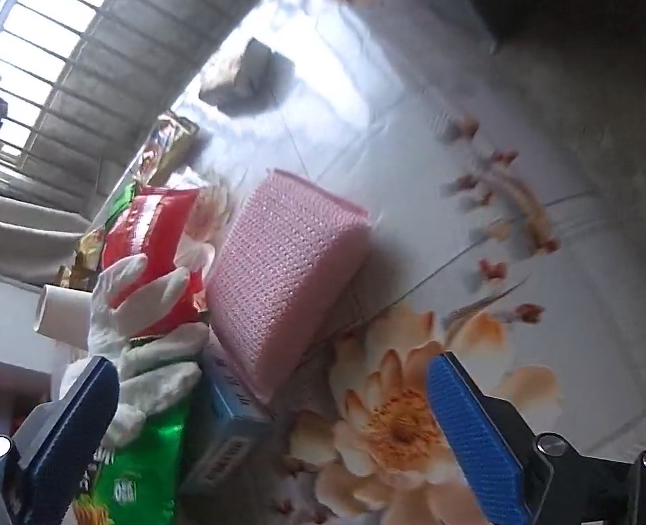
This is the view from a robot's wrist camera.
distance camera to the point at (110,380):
9.7 cm
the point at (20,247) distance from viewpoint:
107.8 cm
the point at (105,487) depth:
18.7 cm
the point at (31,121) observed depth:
163.4 cm
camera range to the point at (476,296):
16.5 cm
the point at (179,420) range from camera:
19.2 cm
